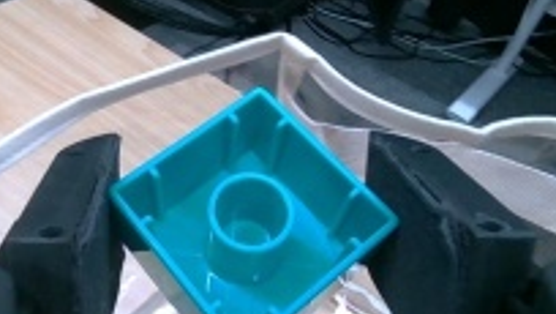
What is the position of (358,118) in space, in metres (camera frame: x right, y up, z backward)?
(0.033, 0.016, -0.254)

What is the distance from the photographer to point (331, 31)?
1931 mm

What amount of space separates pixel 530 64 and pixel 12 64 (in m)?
1.908

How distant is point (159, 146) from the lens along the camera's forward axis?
476 millimetres

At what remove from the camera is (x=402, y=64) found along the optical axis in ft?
6.181

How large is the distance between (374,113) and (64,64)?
1.227ft

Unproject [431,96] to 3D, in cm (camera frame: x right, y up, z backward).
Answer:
(43.9, 17.6, -179.6)

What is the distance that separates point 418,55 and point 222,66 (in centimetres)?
178.7

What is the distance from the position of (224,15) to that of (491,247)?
176.8 centimetres

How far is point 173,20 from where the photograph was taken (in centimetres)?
171.5

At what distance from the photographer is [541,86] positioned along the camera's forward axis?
2003mm

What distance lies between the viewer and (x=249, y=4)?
67.31 inches

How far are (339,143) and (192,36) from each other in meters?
1.511

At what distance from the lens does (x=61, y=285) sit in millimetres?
66

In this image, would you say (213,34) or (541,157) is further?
(213,34)

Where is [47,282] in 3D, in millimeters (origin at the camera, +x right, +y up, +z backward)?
(-26, -14, -66)

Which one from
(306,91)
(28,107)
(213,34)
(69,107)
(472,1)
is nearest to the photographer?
(69,107)

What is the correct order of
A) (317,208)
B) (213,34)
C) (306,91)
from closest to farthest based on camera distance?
(317,208) → (306,91) → (213,34)

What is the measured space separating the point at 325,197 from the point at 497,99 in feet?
6.254

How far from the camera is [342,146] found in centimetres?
28.0

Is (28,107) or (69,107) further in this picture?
(28,107)

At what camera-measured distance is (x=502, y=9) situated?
6.528ft

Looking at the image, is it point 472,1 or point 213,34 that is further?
point 472,1
